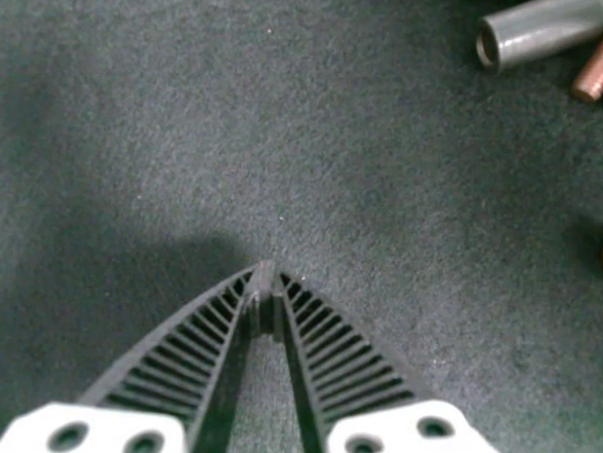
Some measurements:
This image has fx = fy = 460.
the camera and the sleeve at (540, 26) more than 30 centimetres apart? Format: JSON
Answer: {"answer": false}
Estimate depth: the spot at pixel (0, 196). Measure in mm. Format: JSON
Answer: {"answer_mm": 164}
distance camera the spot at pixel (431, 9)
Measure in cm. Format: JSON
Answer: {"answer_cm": 15.7}
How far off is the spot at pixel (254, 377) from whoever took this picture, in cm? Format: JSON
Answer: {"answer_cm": 14.6}
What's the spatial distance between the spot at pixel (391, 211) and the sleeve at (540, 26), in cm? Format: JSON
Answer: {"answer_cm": 7.0}
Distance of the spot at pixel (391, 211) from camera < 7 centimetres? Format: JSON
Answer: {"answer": false}
